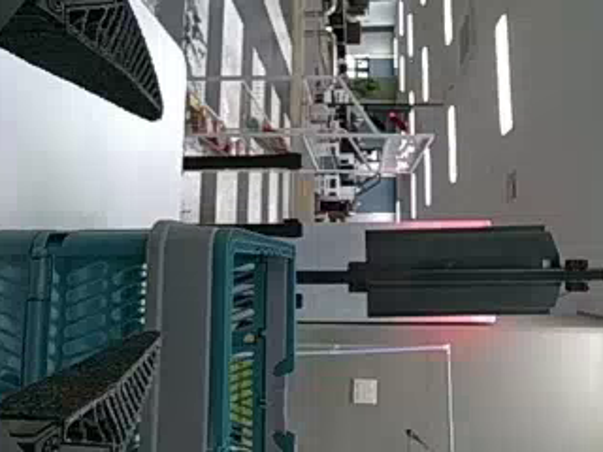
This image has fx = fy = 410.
- Looking at this photo, what's the depth of the white table @ x=81, y=142 (mm)? Roughly is fine. Answer in JSON.
- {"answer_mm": 561}
- Find the depth of the point at x=31, y=353. Measure in mm. Roughly is fine. Answer in JSON.
- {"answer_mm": 291}
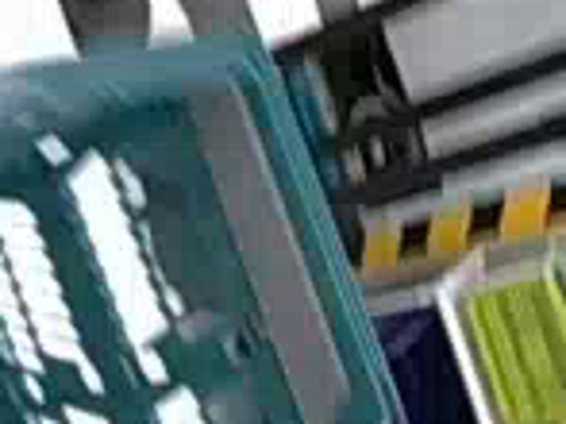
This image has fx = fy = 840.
- Looking at this photo, what's the depth of the point at x=48, y=298 (mm)? Roughly is fine. Answer in JSON.
- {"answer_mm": 438}
- Find the depth of the point at x=105, y=190. Measure in mm. Roughly is fine. Answer in JSON.
- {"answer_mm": 397}
